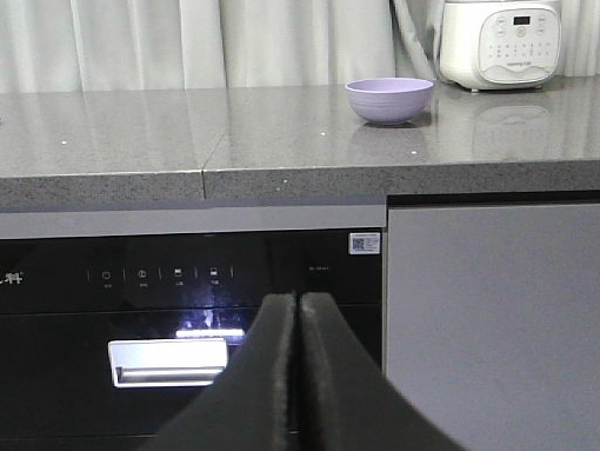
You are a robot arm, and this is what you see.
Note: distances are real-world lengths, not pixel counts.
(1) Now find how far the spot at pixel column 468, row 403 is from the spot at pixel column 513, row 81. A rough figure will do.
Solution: 23 in.
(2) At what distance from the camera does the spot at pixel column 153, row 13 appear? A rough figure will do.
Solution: 50 in.
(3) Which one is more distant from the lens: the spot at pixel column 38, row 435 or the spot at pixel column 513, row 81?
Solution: The spot at pixel column 513, row 81.
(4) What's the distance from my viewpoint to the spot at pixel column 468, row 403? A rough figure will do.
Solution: 34 in.
